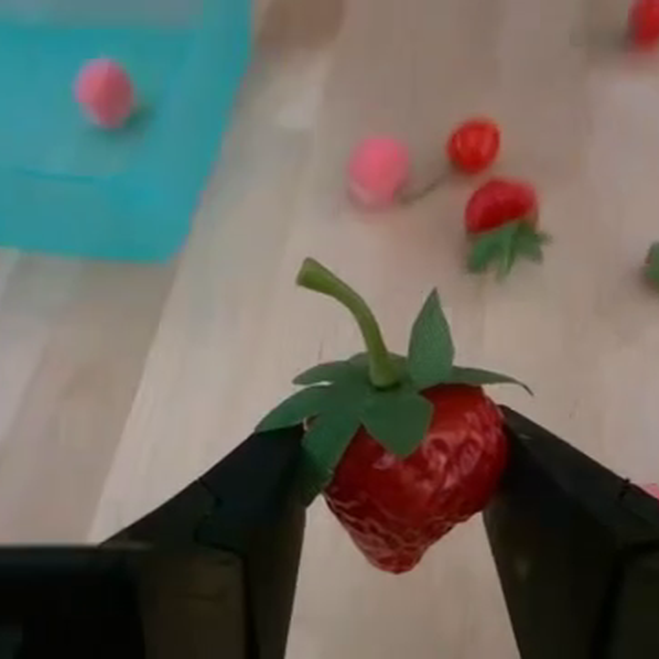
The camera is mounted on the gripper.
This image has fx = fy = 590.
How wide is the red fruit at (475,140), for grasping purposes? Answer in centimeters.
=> about 2.4 centimeters
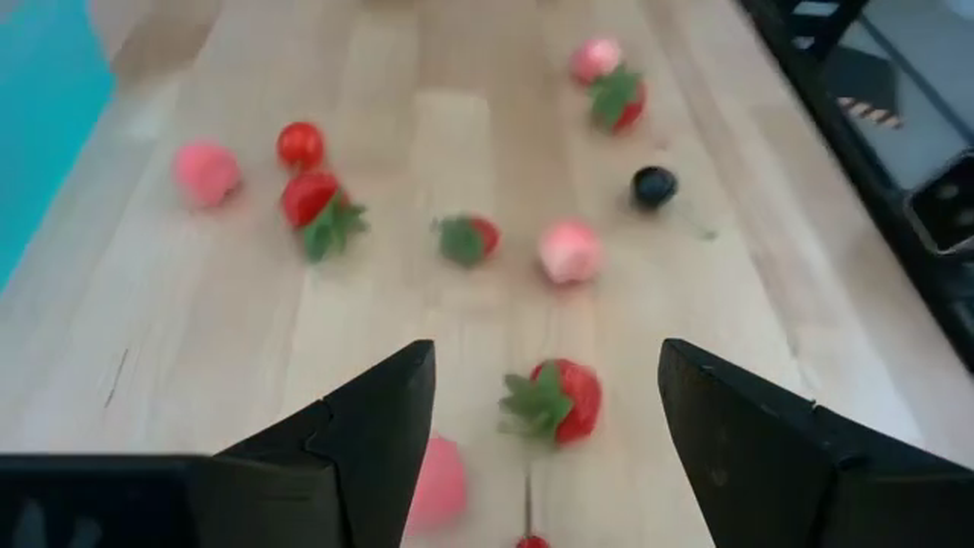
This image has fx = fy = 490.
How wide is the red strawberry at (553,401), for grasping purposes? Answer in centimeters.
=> about 3.7 centimeters
